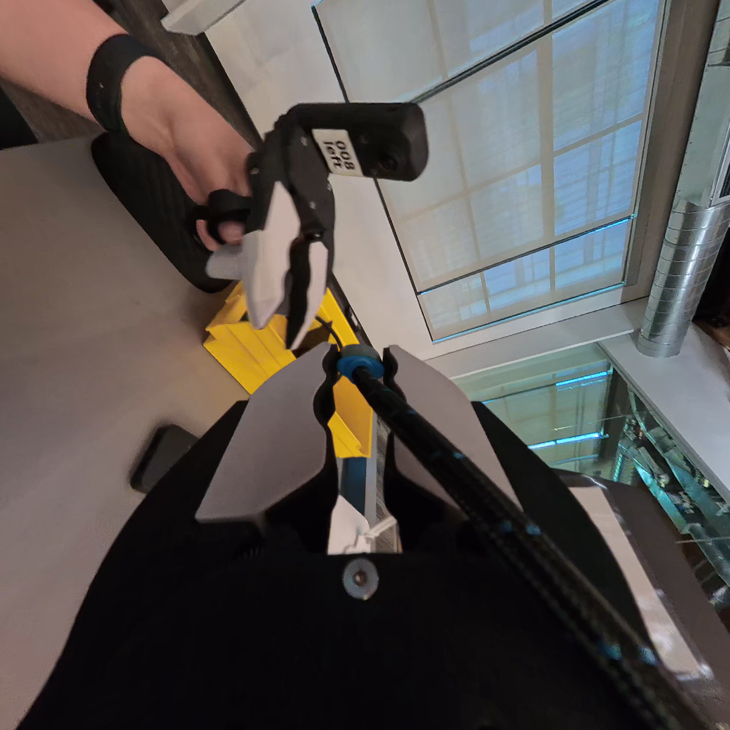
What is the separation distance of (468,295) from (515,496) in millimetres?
3558

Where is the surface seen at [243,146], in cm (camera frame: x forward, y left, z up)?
(22.4, 8.9, 15.9)

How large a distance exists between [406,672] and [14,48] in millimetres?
407

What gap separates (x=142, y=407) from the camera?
0.28 meters

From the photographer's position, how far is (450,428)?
0.09 m

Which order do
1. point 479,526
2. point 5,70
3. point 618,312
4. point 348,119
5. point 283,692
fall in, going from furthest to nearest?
point 618,312, point 5,70, point 348,119, point 479,526, point 283,692

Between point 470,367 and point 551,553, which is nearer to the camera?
point 551,553

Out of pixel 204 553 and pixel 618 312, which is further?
pixel 618 312

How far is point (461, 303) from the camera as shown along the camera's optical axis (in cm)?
342.4

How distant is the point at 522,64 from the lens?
7.007 ft

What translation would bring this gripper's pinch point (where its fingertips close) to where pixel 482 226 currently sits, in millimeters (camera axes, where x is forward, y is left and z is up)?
(2724, -1100, 1288)

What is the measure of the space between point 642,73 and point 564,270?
146.7cm

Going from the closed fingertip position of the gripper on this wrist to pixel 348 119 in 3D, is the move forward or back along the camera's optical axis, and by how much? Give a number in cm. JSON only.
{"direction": "forward", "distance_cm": 5.9}

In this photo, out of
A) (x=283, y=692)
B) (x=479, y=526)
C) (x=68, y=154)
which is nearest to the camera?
(x=283, y=692)

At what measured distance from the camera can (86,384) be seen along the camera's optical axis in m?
0.24

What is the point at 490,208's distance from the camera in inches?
108.75

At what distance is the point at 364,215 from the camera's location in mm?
2750

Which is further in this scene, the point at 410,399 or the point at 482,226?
the point at 482,226

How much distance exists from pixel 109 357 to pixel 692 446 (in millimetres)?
3443

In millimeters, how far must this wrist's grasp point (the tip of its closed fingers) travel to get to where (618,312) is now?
4117

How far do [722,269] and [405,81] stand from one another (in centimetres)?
311.4

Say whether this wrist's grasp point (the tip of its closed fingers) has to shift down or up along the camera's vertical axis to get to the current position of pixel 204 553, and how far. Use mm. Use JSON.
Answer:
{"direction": "down", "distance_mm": 42}

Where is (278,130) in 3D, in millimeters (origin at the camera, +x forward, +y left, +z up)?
(200, 57, 153)

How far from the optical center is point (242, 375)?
15.39 inches

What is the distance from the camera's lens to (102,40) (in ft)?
0.71

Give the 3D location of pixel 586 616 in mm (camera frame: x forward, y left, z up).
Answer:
(47, -34, -39)

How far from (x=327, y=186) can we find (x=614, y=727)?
29.1 cm
